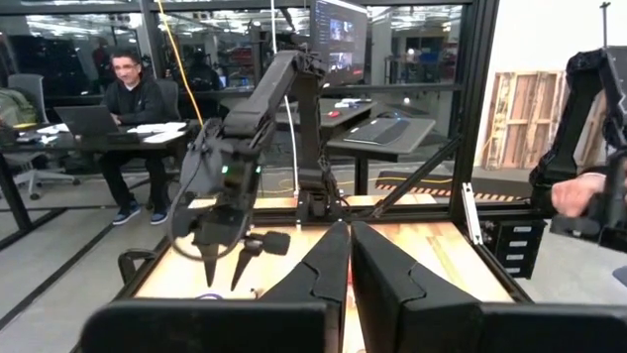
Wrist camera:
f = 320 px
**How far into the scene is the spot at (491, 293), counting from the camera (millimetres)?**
about 604 mm

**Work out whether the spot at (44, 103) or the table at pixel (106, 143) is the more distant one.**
the spot at (44, 103)

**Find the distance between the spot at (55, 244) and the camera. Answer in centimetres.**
about 232.1 cm

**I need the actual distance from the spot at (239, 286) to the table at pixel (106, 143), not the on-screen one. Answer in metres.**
about 1.796 m

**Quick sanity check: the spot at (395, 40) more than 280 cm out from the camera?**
yes

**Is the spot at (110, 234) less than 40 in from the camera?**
no

